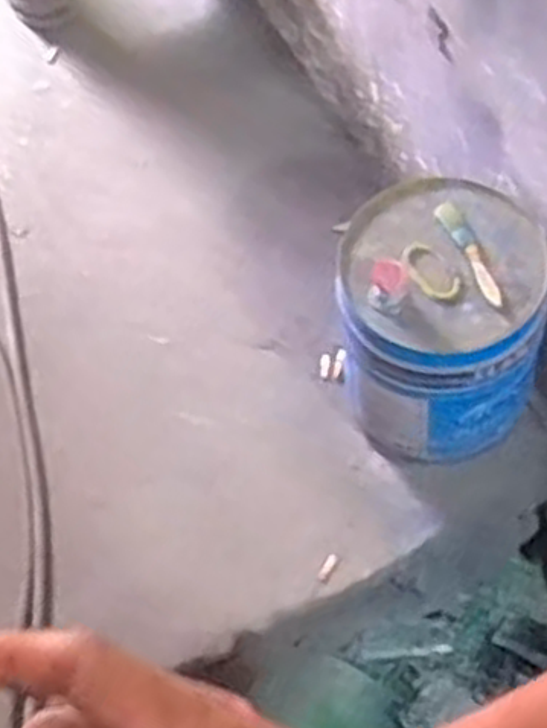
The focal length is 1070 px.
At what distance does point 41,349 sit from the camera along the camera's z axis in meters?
1.86

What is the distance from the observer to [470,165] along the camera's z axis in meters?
1.62

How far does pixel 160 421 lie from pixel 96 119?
2.448ft

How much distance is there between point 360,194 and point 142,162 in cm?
43.8

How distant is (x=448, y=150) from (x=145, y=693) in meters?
1.45

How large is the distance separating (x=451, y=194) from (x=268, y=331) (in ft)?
1.68

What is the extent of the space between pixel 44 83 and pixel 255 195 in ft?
1.74

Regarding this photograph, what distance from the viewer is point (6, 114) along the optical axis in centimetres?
221.3

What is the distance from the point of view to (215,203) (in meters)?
2.06

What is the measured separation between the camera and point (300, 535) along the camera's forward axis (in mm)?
1617

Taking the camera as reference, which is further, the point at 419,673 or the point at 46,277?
the point at 46,277

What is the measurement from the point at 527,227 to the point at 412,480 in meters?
0.44

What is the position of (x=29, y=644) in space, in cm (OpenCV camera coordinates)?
(-7.4, 8.6, 33.2)

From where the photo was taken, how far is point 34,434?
1.77 m

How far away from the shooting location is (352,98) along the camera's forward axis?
1.99 meters

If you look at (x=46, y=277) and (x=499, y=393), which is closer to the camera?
(x=499, y=393)

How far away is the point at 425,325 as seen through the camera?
134.6 centimetres

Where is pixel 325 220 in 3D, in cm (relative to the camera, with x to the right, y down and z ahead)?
(9.9, -26.9, 201.4)

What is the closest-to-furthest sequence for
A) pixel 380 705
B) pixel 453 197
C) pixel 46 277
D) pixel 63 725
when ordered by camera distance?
pixel 63 725 → pixel 453 197 → pixel 380 705 → pixel 46 277

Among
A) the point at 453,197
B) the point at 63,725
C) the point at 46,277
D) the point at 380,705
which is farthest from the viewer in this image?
the point at 46,277

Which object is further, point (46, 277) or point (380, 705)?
point (46, 277)

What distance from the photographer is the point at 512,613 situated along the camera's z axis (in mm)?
1817

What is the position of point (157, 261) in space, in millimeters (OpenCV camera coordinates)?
(-206, -185, 1970)
